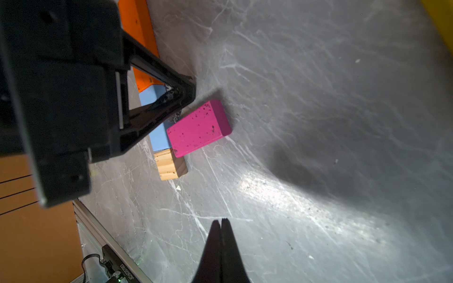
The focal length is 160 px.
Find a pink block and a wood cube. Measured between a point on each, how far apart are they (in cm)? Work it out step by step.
Pink block: pixel (202, 128), depth ≈ 13.0 cm
Wood cube: pixel (172, 168), depth ≈ 16.1 cm
Offset across the image ≈ 5.0 cm
Depth offset = 16.1 - 13.0 = 3.1 cm
Total distance = sqrt(offset across the image^2 + depth offset^2) = sqrt(5.0^2 + 3.1^2) = 5.9 cm
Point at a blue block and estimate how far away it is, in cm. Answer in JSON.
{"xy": [153, 92], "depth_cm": 15.6}
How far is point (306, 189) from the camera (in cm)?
10.8
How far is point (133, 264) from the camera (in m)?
0.308
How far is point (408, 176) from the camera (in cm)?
8.0
